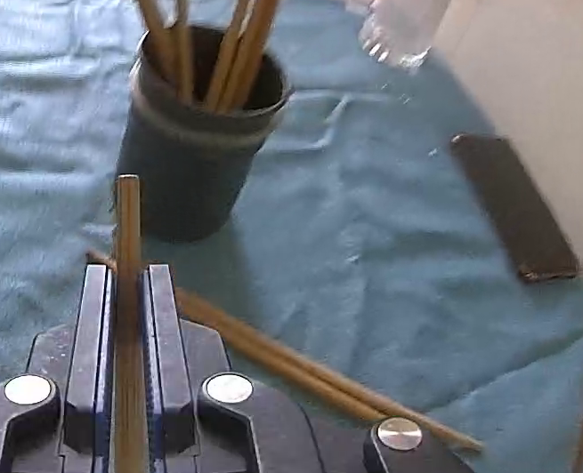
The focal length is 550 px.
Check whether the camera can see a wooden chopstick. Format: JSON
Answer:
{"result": true}
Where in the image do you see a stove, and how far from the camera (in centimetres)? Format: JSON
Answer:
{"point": null, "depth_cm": null}
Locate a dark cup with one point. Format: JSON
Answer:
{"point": [198, 140]}
